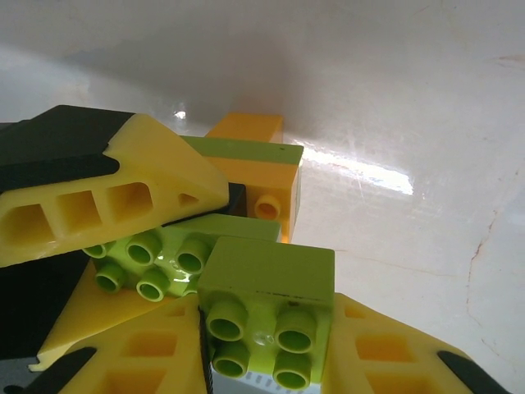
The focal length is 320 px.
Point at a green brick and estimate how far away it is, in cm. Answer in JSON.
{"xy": [267, 316], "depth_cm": 7.6}
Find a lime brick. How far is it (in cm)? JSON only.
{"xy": [267, 279], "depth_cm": 7.6}
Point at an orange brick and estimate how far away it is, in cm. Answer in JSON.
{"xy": [276, 190], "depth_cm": 11.2}
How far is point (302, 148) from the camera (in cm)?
13.7
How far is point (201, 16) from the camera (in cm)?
15.8
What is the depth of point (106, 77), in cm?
18.8
